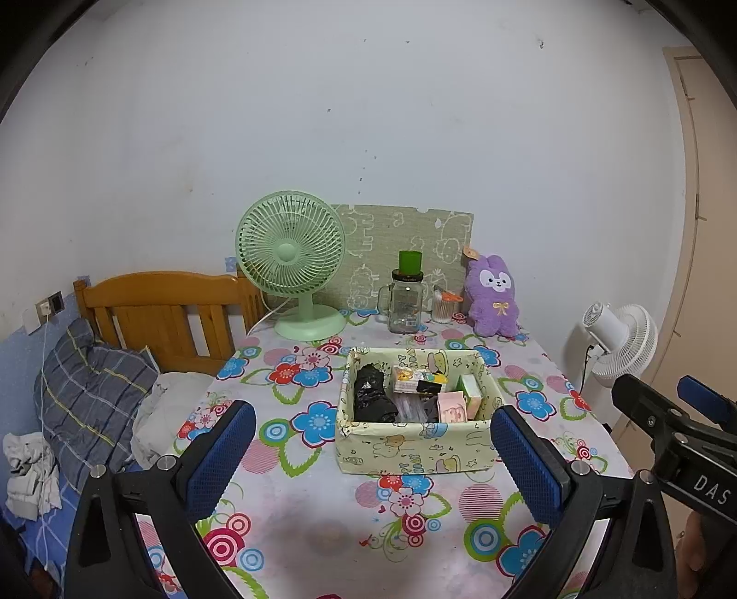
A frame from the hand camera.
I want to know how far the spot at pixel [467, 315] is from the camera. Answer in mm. approximately 754 mm
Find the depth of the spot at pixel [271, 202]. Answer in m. approximately 0.454 m
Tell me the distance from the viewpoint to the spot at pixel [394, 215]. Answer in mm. approximately 682 mm
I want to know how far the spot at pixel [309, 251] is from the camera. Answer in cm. approximately 49.6 cm
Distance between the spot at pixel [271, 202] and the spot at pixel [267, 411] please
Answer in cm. approximately 35.8 cm
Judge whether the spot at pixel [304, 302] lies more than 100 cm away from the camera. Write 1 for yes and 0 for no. 0
